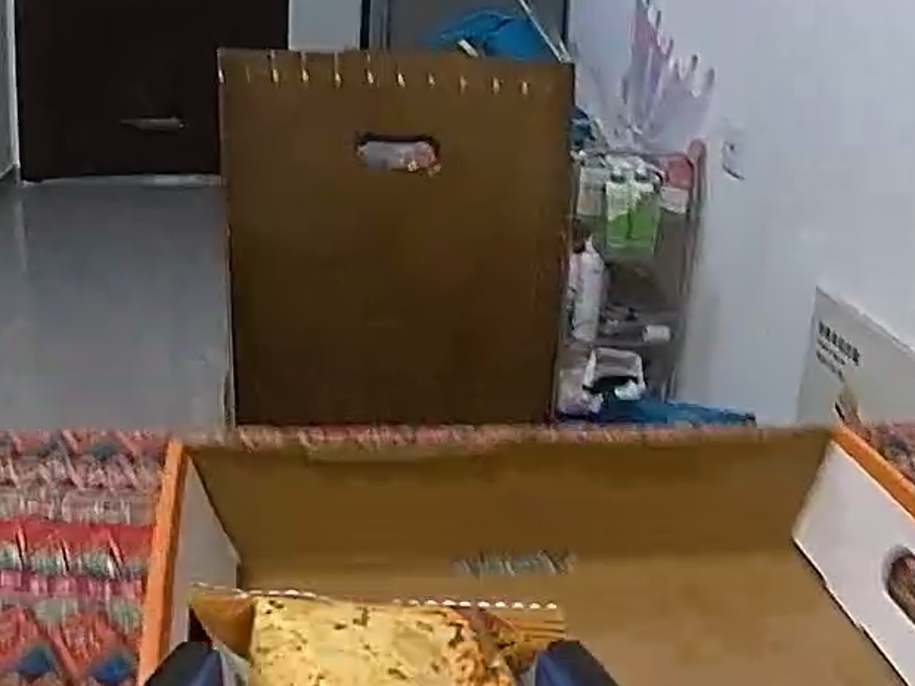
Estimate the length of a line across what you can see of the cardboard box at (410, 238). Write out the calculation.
Real span ≈ 36.5 cm
Endpoints: (229, 238), (564, 238)
Span in the image = 564 - 229 = 335 px
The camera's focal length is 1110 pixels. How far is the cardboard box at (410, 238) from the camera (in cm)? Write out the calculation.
Distance from the camera = focal length * real span / span in the image = 1110 * 36.5 / 335 = 120.9 cm
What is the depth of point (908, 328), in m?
1.32
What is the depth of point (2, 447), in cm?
61.8
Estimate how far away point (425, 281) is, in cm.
119.9
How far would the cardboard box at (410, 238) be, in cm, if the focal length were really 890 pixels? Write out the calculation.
Distance from the camera = focal length * real span / span in the image = 890 * 36.5 / 335 = 97.0 cm
